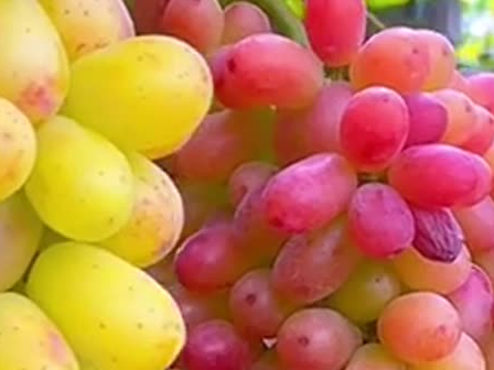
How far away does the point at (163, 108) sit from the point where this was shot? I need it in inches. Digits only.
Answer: 18.3
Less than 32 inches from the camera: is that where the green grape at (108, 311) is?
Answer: Yep.
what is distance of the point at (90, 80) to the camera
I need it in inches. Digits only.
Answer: 18.5
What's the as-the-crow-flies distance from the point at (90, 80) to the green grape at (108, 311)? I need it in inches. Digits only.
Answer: 1.8
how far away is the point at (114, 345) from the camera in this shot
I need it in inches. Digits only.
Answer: 17.9
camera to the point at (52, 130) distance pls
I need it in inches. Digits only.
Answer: 18.4
